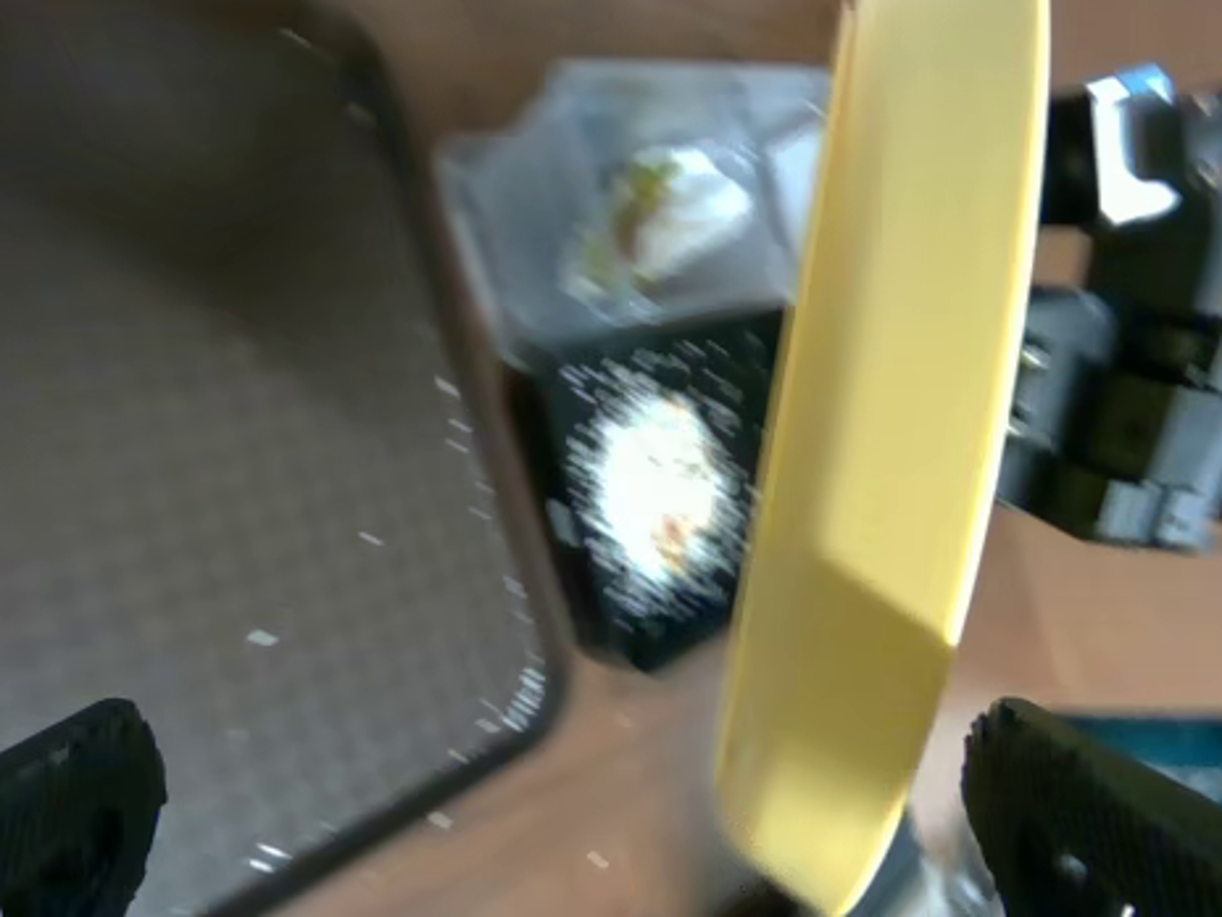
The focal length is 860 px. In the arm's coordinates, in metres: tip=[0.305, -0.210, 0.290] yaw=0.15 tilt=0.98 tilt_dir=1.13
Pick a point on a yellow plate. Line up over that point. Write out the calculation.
Yellow plate: pixel (888, 428)
Spot straight below the gripper: (34, 717)
Offset right in the image ≈ 0.035 m
Offset up in the image ≈ 0.038 m
Image right, in the arm's axes = (cos(yaw), sin(yaw)) = (cos(0.15), sin(0.15)) = (0.989, 0.149)
Image up, in the arm's axes = (-sin(yaw), cos(yaw)) = (-0.149, 0.989)
Move = offset right × image right + offset up × image up = 0.035 × (0.989, 0.149) + 0.038 × (-0.149, 0.989) = (0.029, 0.043) m
Goal = tip + move = (0.305, -0.210) + (0.029, 0.043) = (0.334, -0.167) m
Distance to move = √(0.029² + 0.043²) = 0.052 m
Lined up before moving (within 0.02 m)? 0.052 ≥ 0.02, so no
